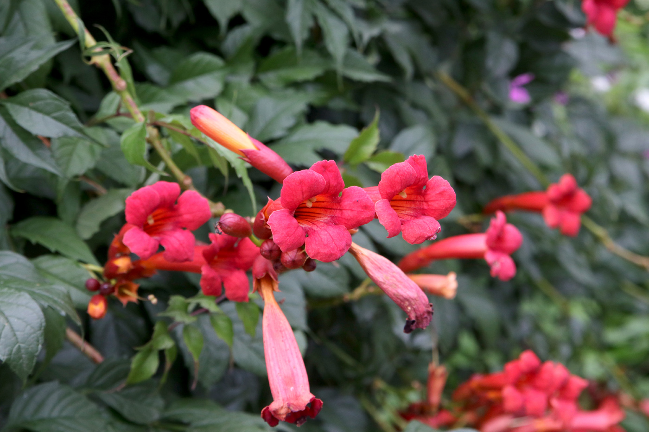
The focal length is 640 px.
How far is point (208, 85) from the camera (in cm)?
40.7
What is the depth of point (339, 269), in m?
0.41
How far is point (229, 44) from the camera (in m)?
0.44
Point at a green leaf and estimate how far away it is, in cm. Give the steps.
Position in the image: (54, 237)
Opposite edges: (19, 222), (98, 263)
Apparent span = √((98 − 19)² + (263 − 222)²) = 89 px
Real span ≈ 4.7 cm
Depth = focal length × real span / apparent span = 640 × 4.7 / 89 = 33.8 cm
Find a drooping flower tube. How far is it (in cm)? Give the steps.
Position in the image: (282, 357)
Opposite edges: (260, 256), (298, 425)
Apparent span = √((298 − 260)² + (425 − 256)²) = 173 px
Real span ≈ 7.3 cm
Depth = focal length × real span / apparent span = 640 × 7.3 / 173 = 27.0 cm
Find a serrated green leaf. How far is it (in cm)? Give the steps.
Position in the image: (54, 410)
Opposite edges: (11, 406), (102, 415)
Apparent span = √((102 − 11)² + (415 − 406)²) = 91 px
Real span ≈ 4.7 cm
Depth = focal length × real span / apparent span = 640 × 4.7 / 91 = 33.1 cm
